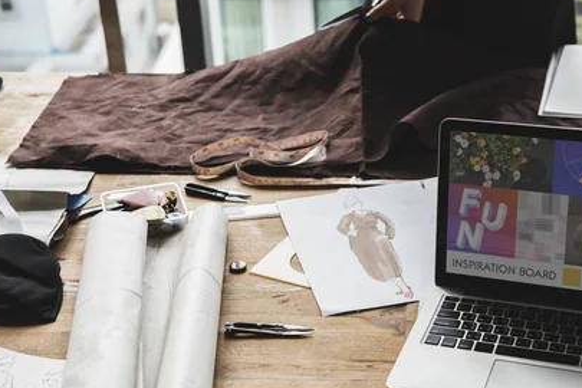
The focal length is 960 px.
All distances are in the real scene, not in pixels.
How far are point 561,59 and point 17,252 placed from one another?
1.07 metres

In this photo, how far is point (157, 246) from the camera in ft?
4.39

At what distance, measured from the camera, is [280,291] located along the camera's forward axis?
4.08ft

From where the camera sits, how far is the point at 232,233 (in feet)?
4.57

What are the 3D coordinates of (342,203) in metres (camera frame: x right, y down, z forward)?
(0.08, 0.01, 1.44)

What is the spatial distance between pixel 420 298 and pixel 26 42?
2.45m

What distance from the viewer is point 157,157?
5.35 ft

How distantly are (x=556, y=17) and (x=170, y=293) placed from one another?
40.5 inches

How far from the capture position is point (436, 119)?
158cm

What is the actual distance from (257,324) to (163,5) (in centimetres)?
183

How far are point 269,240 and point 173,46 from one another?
175cm

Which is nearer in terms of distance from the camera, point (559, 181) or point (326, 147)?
point (559, 181)

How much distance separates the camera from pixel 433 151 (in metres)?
1.57

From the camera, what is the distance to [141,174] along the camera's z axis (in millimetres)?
1605

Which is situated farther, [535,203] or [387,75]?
[387,75]

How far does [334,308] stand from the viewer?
1192mm

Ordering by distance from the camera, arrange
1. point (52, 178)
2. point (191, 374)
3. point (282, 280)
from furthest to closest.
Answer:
point (52, 178) > point (282, 280) > point (191, 374)

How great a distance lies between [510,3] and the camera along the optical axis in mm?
1813

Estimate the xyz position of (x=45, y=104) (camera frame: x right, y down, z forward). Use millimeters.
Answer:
(-474, -173, 1892)

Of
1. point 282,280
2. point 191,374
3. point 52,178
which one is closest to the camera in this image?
point 191,374

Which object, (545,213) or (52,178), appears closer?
(545,213)

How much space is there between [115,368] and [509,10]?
1.13 meters

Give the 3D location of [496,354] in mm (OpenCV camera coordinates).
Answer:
(227, 177, 1048)
